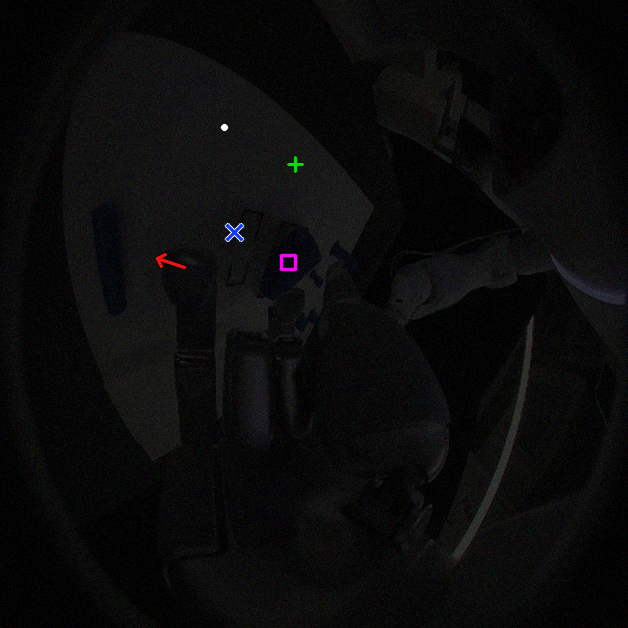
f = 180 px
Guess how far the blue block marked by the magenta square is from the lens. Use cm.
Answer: roughly 15.3 centimetres
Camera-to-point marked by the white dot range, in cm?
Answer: roughly 8.0 centimetres
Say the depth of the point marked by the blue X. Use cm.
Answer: roughly 13.0 centimetres
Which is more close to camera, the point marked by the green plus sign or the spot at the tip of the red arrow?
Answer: the spot at the tip of the red arrow
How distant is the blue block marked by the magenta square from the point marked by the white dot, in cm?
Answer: roughly 10.0 centimetres
